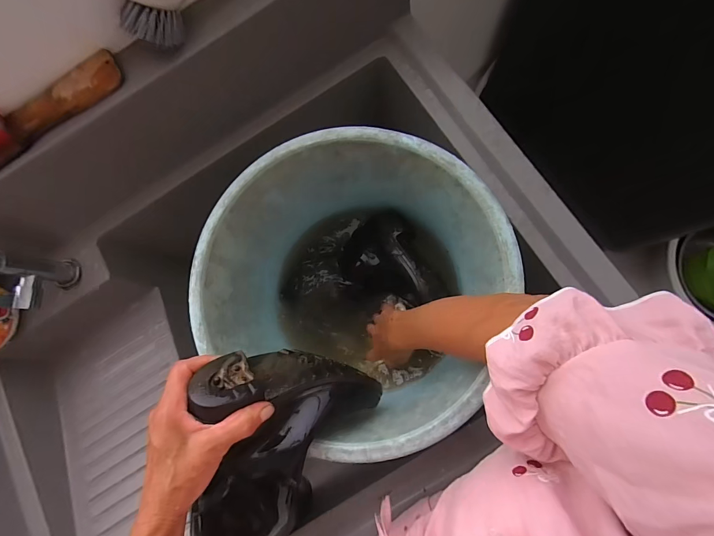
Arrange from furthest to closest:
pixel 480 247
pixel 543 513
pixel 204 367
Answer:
pixel 480 247 → pixel 204 367 → pixel 543 513

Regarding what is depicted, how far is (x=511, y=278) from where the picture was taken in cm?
32.2

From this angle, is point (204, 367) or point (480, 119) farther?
point (480, 119)

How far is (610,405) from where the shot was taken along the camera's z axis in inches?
6.29

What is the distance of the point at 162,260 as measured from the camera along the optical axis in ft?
1.865

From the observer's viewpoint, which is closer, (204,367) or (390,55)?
(204,367)

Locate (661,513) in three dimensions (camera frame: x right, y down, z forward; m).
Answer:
(0.117, 0.095, 0.131)

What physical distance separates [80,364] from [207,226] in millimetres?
347

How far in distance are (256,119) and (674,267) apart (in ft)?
3.059

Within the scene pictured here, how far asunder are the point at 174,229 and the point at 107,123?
21.3 centimetres

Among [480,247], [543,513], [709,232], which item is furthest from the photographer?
[709,232]

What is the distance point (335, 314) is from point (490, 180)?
0.968 feet

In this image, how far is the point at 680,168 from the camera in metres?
0.684

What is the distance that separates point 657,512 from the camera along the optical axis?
13.3cm

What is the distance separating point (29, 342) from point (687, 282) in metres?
1.281

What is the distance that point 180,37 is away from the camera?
0.365 metres

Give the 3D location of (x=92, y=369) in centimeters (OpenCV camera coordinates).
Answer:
(-40.2, 15.5, 51.6)

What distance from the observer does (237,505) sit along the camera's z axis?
325 mm

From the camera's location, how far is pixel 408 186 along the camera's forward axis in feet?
1.422

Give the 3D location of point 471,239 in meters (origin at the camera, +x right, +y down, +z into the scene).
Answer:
(0.135, -0.033, 0.402)

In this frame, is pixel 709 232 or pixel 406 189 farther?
pixel 709 232

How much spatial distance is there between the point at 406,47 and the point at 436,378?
44.2cm

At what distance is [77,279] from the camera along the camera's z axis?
48.8 cm
